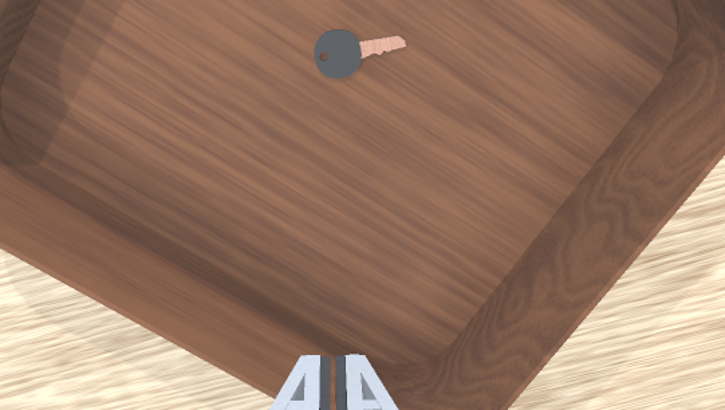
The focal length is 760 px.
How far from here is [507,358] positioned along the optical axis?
0.354 meters

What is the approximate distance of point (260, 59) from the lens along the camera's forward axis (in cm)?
36.8

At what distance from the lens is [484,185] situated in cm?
39.1

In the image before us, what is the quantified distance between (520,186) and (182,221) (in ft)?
0.569

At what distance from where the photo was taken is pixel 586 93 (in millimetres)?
378

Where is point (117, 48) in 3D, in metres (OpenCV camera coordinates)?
(-0.117, -0.074, 0.364)

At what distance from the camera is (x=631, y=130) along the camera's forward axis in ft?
1.225

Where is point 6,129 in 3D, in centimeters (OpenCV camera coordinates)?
(-17.6, -3.7, 37.3)

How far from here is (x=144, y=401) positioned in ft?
1.416

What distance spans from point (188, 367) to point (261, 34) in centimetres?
19.0

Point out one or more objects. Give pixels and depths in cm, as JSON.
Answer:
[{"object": "key", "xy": [349, 51], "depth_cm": 36.5}, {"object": "bin", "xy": [361, 186], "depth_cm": 38.9}]

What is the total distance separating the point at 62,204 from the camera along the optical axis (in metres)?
0.359

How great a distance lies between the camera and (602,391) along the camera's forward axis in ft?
1.434
